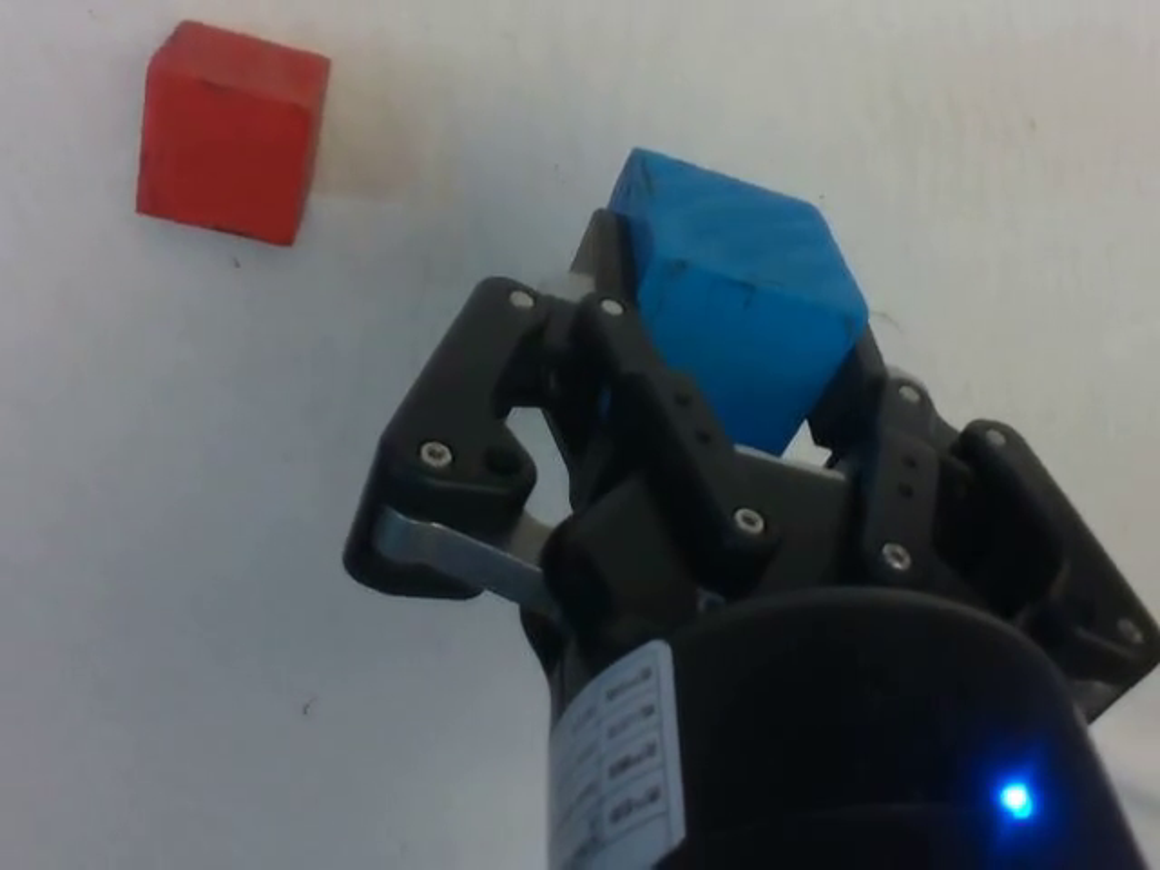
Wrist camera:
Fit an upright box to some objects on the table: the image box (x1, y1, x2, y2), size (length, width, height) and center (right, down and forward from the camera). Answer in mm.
- red cube: [138, 22, 330, 245], [51, 50, 51], [-111, -101, 365] mm

